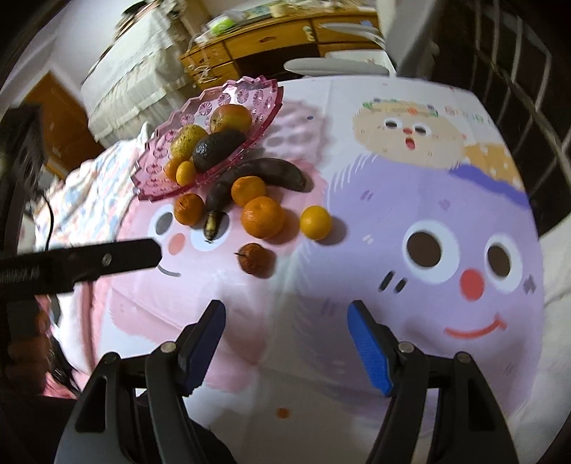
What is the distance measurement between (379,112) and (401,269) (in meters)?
0.248

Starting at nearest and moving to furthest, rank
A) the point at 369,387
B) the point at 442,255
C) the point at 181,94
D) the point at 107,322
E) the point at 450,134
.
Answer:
the point at 369,387, the point at 442,255, the point at 450,134, the point at 107,322, the point at 181,94

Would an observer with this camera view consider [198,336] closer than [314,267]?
Yes

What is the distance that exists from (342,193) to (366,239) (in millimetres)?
63

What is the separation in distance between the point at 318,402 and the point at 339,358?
0.162 feet

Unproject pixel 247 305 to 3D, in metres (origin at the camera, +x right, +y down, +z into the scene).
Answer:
(-0.040, 0.062, 0.221)

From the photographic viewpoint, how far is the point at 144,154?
314mm

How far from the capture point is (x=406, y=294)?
17.9 cm

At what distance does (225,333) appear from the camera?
0.708 feet

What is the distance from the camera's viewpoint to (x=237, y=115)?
0.917ft

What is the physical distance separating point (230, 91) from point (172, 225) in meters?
0.269

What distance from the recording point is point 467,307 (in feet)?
0.499

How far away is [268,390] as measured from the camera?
0.594 feet

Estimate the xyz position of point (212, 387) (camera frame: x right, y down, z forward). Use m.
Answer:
(-0.082, 0.157, 0.195)

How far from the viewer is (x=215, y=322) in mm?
102

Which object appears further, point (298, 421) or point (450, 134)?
point (450, 134)

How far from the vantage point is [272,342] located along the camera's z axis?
0.200 m
